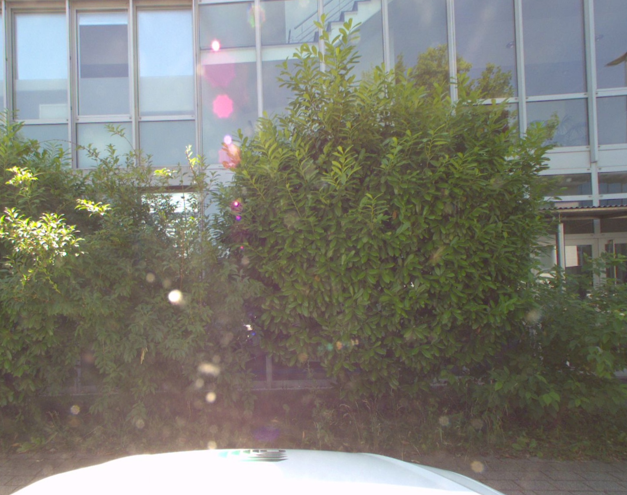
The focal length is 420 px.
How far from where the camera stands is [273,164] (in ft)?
12.7

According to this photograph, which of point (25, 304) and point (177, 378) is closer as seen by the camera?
point (25, 304)

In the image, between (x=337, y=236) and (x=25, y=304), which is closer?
(x=25, y=304)

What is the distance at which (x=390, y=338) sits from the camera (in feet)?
13.7

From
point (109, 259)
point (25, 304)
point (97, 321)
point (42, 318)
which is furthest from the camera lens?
point (109, 259)

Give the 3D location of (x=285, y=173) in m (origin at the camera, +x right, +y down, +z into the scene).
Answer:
(-0.29, -0.70, 4.19)

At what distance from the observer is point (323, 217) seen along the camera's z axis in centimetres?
394

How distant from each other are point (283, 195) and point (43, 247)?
79.7 inches

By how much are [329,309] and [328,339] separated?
12.4 inches

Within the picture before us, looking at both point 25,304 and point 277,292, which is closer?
point 25,304

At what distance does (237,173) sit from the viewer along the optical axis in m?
4.23

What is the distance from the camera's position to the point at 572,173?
29.1 feet

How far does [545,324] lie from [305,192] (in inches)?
116

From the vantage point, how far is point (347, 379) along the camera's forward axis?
459 centimetres

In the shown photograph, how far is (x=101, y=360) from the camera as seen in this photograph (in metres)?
3.57

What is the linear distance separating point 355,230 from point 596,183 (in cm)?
824

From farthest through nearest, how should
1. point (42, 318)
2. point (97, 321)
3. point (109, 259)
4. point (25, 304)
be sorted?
point (109, 259)
point (42, 318)
point (97, 321)
point (25, 304)

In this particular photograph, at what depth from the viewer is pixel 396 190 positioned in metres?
3.92

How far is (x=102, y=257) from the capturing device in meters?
3.43

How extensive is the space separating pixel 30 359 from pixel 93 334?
65cm

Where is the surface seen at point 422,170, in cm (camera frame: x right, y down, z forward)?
(93, -66, 403)

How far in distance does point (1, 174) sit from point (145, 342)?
242 centimetres

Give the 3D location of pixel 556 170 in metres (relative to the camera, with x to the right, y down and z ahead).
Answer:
(4.34, -1.35, 8.74)
